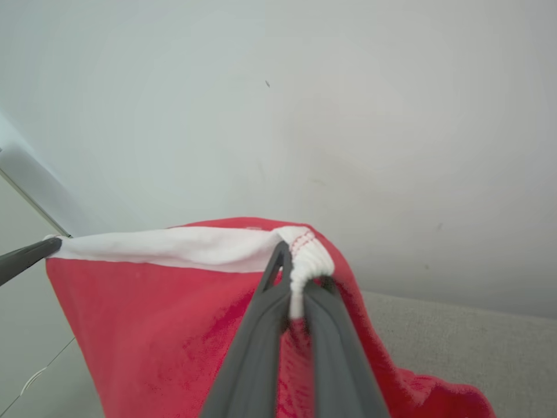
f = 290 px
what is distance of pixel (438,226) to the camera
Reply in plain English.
Depth: 38.7 cm.

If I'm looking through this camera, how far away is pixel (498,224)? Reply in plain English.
I'd say 33.6 cm.

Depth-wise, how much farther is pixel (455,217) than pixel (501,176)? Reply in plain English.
It's 6.6 cm deeper.

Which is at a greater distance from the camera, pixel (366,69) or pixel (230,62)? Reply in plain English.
Pixel (230,62), by depth.

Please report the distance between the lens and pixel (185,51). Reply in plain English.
Roughly 42.8 cm.

